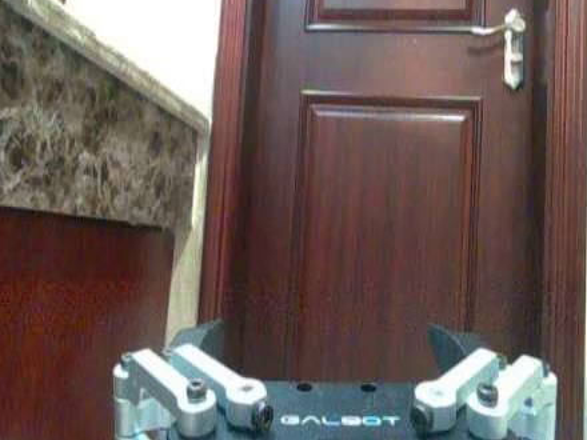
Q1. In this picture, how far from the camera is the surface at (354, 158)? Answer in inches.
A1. 41.6

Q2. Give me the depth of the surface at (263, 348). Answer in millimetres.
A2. 1078

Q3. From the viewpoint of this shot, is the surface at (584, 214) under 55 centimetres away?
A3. no

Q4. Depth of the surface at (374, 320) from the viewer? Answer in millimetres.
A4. 1030

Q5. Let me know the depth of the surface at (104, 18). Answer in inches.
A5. 43.8

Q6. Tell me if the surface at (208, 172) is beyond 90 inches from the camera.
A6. no

